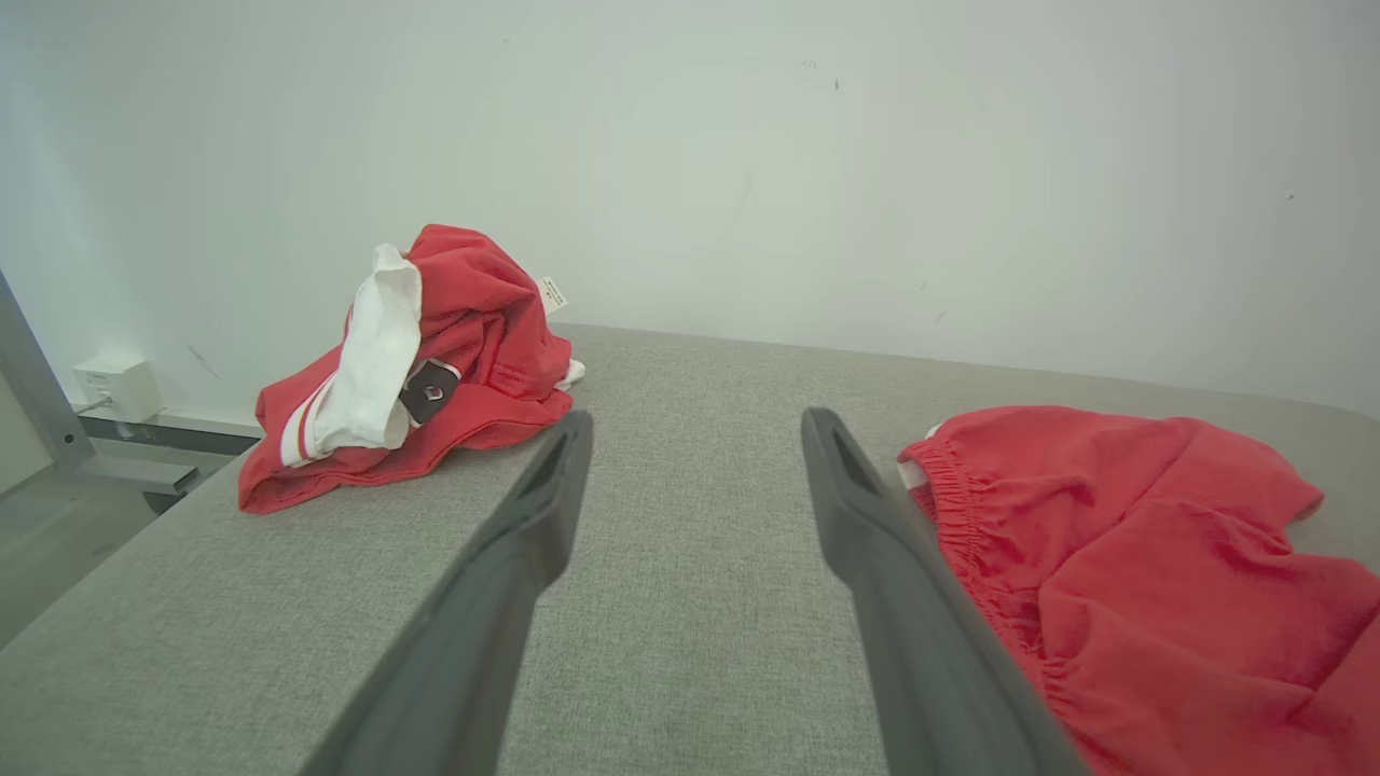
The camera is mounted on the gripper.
Query: A hand reaching in from which edge of the photo is more likely to knock the grey cushion located at x=184, y=671, right or left?
Result: Left
Query: Suppose I mirror this picture across its horizontal axis. Would the grey cushion located at x=184, y=671 then appear on the right or left?
Result: Left
